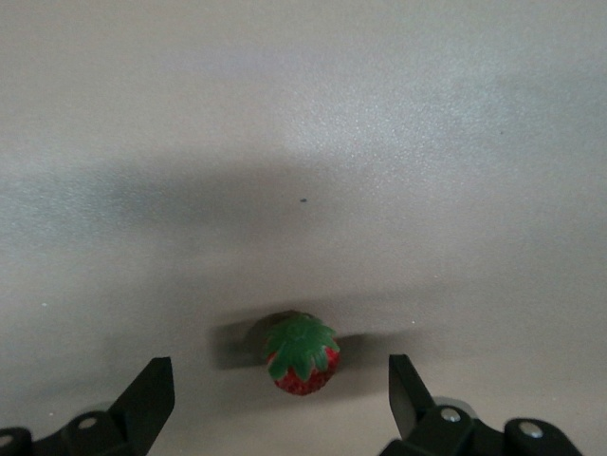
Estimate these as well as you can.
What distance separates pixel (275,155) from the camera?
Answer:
Pixel (275,155) is at a depth of 15.0 centimeters.
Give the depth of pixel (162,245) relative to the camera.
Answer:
The scene depth at pixel (162,245) is 15.6 centimeters.
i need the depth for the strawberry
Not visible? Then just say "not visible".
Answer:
In this image, the depth of the strawberry is roughly 14.2 centimeters.
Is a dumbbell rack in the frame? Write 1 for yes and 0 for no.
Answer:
0
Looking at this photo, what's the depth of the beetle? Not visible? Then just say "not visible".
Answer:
not visible
